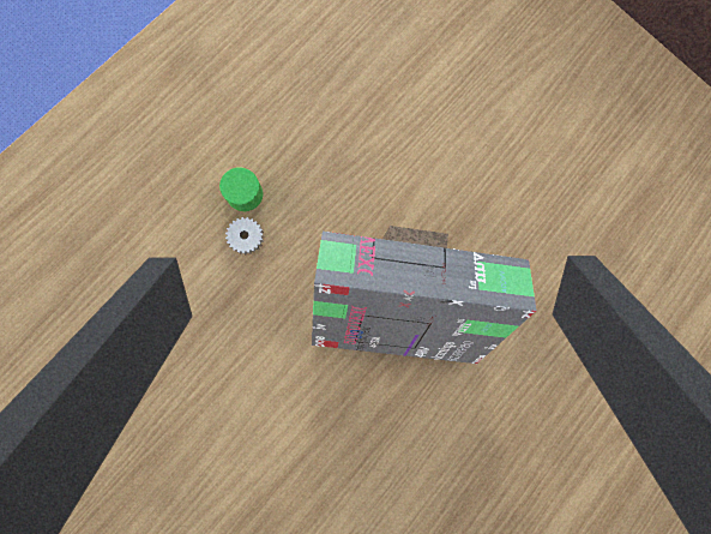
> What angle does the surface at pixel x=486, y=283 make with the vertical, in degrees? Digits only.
67
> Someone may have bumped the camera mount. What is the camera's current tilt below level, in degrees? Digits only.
81
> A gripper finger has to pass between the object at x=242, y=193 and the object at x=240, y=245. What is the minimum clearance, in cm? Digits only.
0.7
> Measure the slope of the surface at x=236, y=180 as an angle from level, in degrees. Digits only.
0
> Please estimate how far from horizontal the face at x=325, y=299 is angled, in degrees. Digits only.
67
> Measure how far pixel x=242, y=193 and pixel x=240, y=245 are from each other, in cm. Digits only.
4.1
